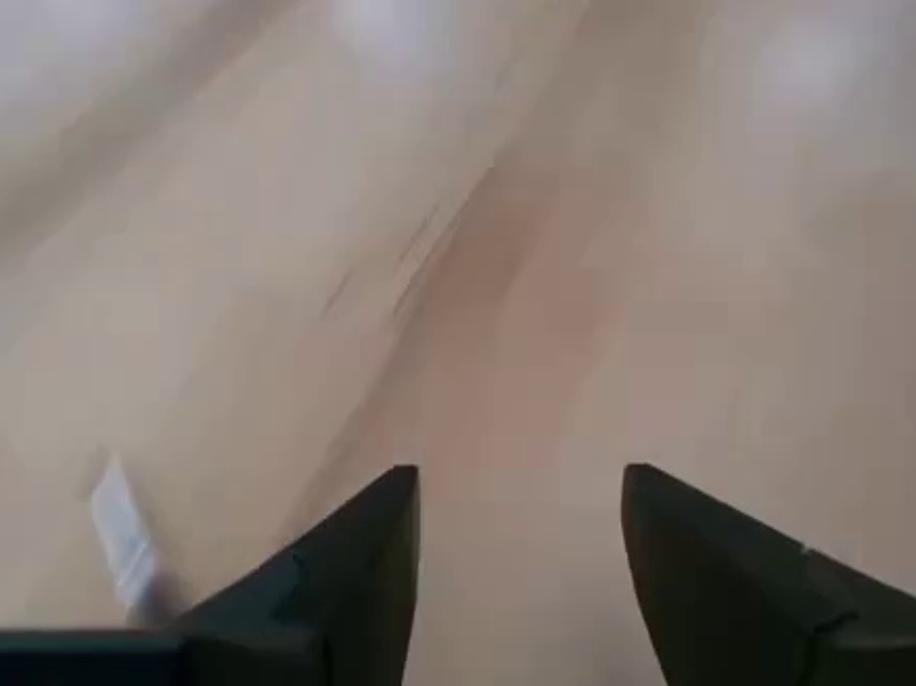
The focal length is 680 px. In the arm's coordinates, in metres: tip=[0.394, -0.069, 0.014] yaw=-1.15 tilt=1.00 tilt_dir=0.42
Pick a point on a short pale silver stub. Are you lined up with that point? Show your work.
Short pale silver stub: pixel (128, 542)
Spot straight below the gripper: (521, 559)
Gap right in the image ≈ -0.078 m
Gap up in the image ≈ 0.004 m
Image right, in the arm's axes = (cos(yaw), sin(yaw)) = (cos(-1.15), sin(-1.15)) = (0.408, -0.913)
Image up, in the arm's axes = (-sin(yaw), cos(yaw)) = (0.913, 0.408)
Move = gap right * image right + gap up * image up = -0.078 * (0.408, -0.913) + 0.004 * (0.913, 0.408) = (-0.028, 0.073) m
Target = tip + move = (0.394, -0.069) + (-0.028, 0.073) = (0.366, 0.004) m
Length of the move = sqrt((-0.028)^2 + 0.073^2) = 0.078 m
Lined up (within 0.02 m)? 0.078 >= 0.02, so no
